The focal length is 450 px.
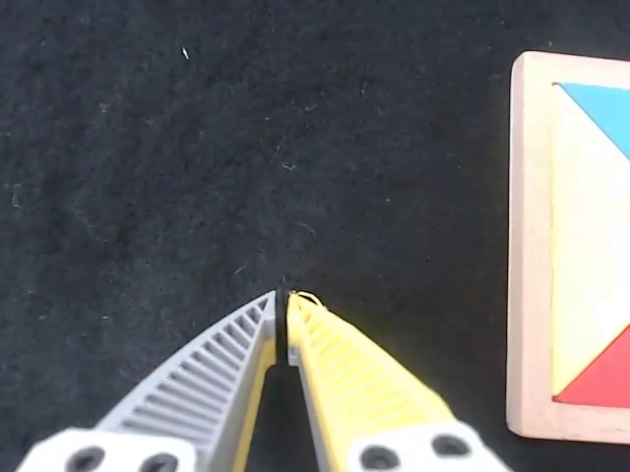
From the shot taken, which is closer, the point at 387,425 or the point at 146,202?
the point at 387,425

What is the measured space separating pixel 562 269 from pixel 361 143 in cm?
7.3

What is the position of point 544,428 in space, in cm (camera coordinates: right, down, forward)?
(7.1, 5.9, 13.4)

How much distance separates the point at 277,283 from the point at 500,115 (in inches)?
3.64

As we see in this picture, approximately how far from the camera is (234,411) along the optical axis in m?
0.087

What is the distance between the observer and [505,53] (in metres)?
0.151

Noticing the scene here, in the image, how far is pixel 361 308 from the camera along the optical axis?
141mm

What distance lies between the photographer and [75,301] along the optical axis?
0.455 ft

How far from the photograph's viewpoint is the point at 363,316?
0.462ft

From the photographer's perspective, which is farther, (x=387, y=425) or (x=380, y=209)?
(x=380, y=209)

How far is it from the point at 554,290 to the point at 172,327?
0.117m

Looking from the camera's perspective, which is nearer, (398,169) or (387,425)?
(387,425)

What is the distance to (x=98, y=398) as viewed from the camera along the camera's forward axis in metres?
0.135

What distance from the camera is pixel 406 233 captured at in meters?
0.145

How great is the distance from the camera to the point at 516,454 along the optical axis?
0.137 metres

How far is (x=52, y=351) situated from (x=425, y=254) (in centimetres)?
11.9

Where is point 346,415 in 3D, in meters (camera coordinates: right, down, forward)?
(0.008, 0.035, 0.084)

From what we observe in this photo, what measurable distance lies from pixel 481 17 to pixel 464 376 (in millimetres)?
119

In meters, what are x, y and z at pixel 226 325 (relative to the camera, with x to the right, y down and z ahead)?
(-0.019, 0.023, 0.108)

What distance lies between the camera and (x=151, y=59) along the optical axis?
147 mm

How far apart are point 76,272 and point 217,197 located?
0.049 meters
